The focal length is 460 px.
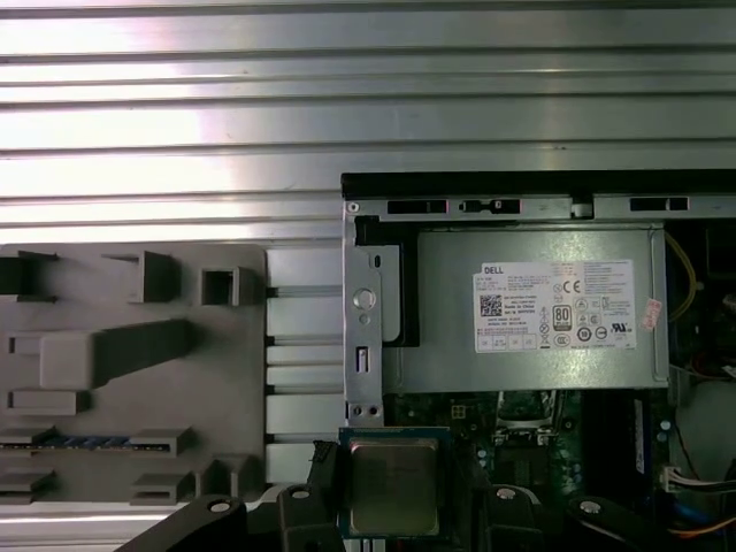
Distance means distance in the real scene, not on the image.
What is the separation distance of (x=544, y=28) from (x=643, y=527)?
0.401 meters

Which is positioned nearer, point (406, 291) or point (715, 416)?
point (406, 291)

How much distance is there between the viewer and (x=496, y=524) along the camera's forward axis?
98 millimetres

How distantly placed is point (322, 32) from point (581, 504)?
1.285 feet

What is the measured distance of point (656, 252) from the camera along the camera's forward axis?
21.7 cm

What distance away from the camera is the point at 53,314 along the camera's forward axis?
36.9 centimetres

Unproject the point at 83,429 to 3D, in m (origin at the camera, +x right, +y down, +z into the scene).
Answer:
(-0.230, 0.118, 0.366)

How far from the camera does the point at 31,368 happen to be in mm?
366

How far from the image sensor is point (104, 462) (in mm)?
365

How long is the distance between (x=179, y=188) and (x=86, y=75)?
127 mm

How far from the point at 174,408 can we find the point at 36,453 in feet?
0.387

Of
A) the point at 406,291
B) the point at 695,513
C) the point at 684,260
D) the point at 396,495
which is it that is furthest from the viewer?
the point at 695,513

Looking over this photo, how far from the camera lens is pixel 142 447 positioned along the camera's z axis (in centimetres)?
34.8

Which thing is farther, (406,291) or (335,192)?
(335,192)

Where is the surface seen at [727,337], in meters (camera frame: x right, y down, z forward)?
(0.286, 0.042, 0.357)

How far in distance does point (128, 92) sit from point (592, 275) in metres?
0.384

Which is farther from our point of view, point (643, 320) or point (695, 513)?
point (695, 513)

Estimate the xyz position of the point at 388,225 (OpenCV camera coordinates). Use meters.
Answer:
(0.010, -0.026, 0.207)

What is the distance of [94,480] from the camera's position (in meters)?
0.365

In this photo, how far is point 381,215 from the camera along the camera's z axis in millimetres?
208

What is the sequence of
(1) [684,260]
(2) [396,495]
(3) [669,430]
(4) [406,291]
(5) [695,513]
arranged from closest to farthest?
1. (2) [396,495]
2. (4) [406,291]
3. (1) [684,260]
4. (5) [695,513]
5. (3) [669,430]

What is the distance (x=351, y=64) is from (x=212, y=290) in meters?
0.219

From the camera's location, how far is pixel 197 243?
1.228 feet
